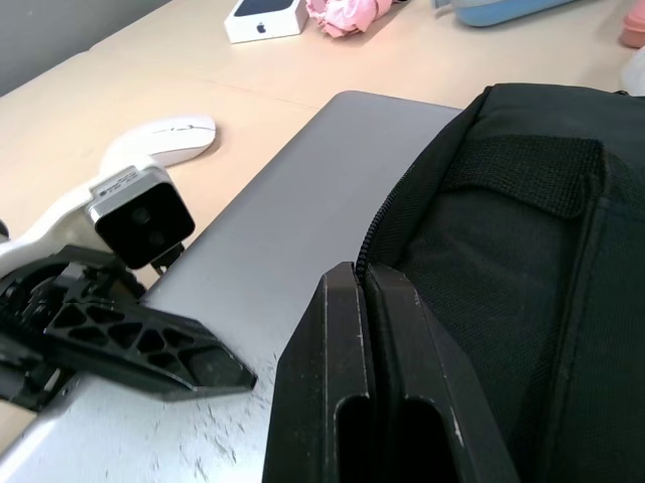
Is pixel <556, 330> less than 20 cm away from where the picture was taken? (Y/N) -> Y
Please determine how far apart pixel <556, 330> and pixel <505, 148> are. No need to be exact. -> about 7 cm
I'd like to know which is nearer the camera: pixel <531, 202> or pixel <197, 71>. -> pixel <531, 202>
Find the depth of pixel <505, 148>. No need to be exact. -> about 15 cm
